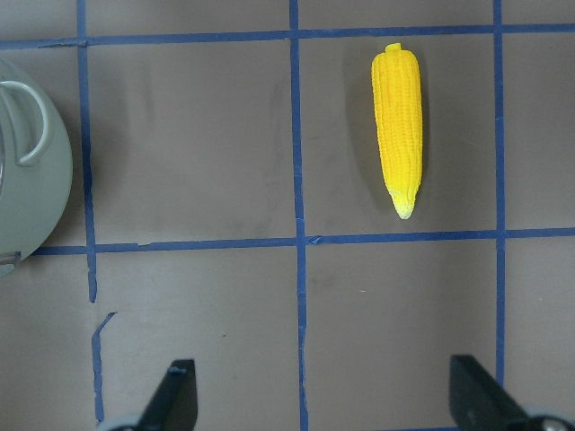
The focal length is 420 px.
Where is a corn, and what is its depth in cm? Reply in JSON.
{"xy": [396, 83], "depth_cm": 43.6}
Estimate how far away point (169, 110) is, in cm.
47.6
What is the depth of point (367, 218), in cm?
48.8
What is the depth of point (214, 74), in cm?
47.4
